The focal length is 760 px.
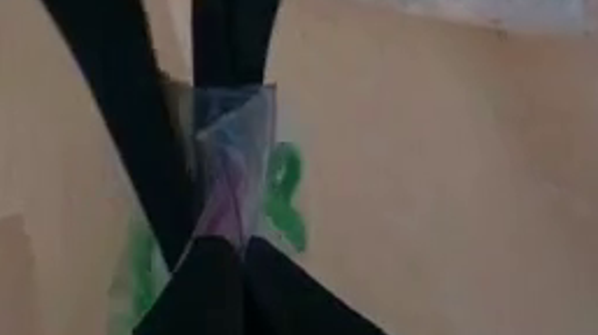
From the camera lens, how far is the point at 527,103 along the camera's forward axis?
36.1cm

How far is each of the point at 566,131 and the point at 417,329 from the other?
0.385 ft

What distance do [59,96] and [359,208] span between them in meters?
0.147

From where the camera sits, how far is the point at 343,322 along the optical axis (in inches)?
3.17

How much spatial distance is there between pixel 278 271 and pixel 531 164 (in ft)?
0.891

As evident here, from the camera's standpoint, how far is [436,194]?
335mm

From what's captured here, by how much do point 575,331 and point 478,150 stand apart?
8.4 centimetres

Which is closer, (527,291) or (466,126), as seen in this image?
(527,291)

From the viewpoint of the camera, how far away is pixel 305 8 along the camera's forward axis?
1.243 feet

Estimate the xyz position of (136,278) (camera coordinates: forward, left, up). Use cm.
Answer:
(30.4, 6.7, -4.5)

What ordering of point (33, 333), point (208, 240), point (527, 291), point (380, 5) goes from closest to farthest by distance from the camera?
point (208, 240), point (33, 333), point (527, 291), point (380, 5)

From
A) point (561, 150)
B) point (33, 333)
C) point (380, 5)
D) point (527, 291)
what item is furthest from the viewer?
point (380, 5)

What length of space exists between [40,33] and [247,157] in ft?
0.886

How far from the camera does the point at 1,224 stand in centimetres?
31.1

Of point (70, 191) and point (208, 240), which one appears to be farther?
point (70, 191)

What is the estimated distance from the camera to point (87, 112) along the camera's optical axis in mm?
340

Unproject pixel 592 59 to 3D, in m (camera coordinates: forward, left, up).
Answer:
(0.376, -0.135, 0.051)

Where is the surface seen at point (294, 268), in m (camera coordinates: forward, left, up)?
(0.096, 0.001, -0.013)

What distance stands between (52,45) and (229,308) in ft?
1.009

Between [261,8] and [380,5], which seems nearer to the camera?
[261,8]

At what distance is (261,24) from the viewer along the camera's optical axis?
0.127m

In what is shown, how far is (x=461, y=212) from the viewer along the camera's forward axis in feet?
1.088

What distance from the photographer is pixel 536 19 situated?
1.250 ft
